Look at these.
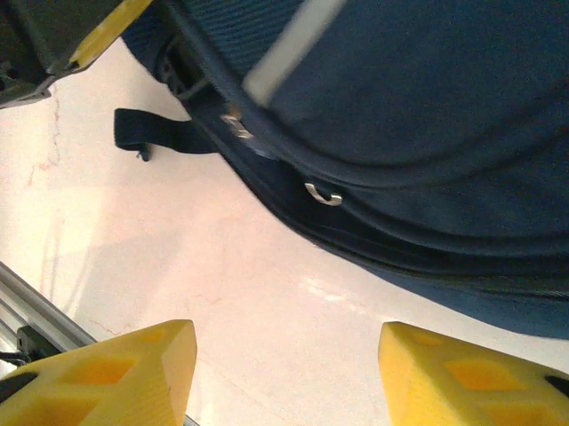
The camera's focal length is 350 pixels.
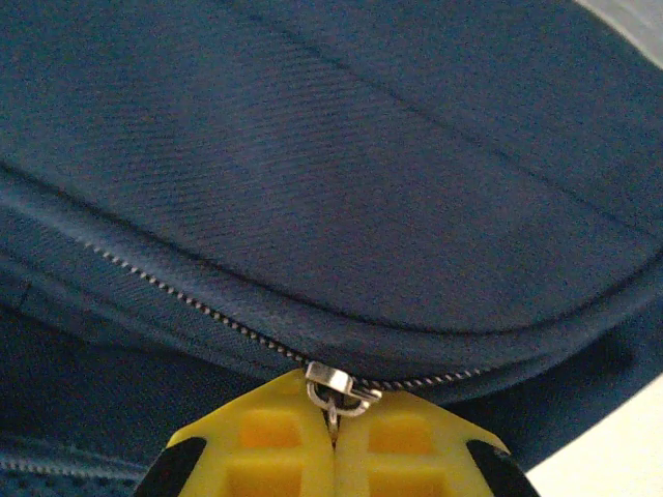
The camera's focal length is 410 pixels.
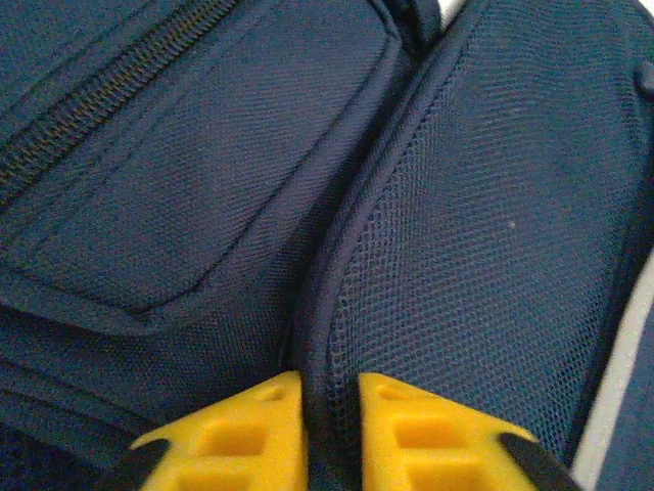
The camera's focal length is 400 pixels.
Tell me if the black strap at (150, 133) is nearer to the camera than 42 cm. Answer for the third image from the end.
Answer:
Yep
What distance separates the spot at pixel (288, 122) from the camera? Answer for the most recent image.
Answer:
11.0 cm
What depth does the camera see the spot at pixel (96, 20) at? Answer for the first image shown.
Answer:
10.0 cm
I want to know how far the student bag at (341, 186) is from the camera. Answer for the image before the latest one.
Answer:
6.9 cm
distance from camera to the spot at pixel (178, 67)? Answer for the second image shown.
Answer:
6.7 cm
